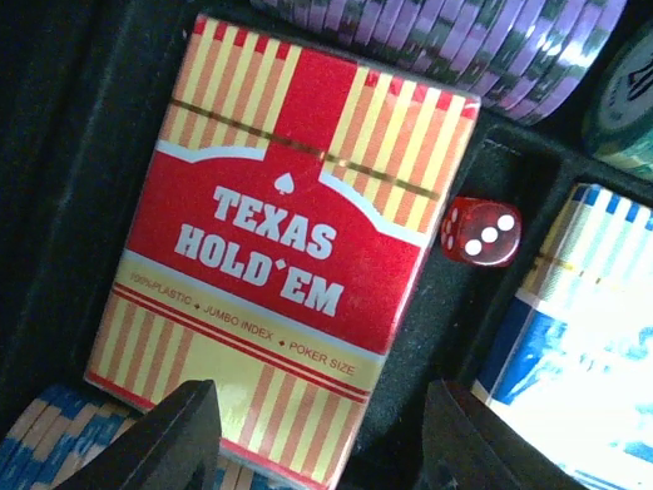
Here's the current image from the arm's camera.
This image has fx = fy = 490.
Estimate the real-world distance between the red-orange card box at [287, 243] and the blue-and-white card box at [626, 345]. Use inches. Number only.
3.4
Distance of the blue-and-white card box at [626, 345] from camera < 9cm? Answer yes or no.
no
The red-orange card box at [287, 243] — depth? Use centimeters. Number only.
11.2
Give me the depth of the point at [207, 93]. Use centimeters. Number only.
11.0
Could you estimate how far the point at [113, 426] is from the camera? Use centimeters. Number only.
12.1
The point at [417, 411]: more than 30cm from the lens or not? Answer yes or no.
no
